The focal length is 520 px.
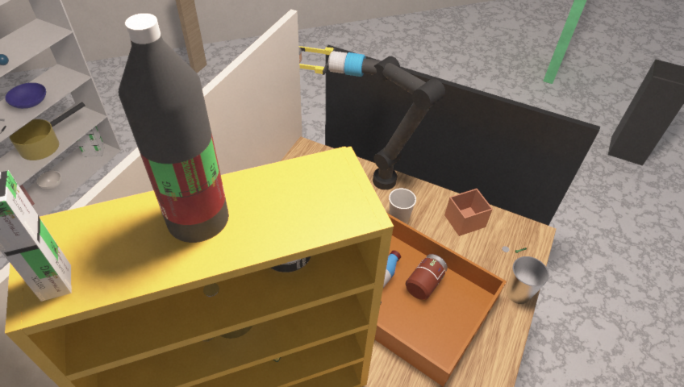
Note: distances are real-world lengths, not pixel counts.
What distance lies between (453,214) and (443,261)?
0.186 m

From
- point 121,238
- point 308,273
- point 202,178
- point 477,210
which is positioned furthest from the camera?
point 477,210

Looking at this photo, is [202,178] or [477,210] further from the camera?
[477,210]

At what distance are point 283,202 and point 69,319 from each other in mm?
316

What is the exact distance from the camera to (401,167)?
1.952 meters

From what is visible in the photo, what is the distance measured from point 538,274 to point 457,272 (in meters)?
0.203

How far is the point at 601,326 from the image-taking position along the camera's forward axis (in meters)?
2.065

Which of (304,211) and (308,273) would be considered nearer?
(304,211)

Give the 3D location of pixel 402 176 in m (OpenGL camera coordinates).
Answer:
(0.190, 0.052, -1.633)

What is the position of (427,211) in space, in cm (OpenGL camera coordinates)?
(25.5, -5.4, -154.1)

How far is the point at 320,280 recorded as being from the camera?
848 mm

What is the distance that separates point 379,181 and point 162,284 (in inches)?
38.56

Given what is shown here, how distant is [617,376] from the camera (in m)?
1.930

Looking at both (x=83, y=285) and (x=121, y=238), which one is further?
(x=121, y=238)

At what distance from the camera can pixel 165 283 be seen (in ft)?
2.200

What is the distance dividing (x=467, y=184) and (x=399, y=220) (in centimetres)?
53.9

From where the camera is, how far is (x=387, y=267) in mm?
1333

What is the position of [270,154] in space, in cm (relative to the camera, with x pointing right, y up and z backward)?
(-21.9, 12.0, -158.0)

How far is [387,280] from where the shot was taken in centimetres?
132.9

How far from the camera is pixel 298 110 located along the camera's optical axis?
64.99 inches

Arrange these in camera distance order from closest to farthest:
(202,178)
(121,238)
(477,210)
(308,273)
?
1. (202,178)
2. (121,238)
3. (308,273)
4. (477,210)

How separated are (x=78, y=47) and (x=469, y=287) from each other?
6.192ft

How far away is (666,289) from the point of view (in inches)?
86.08
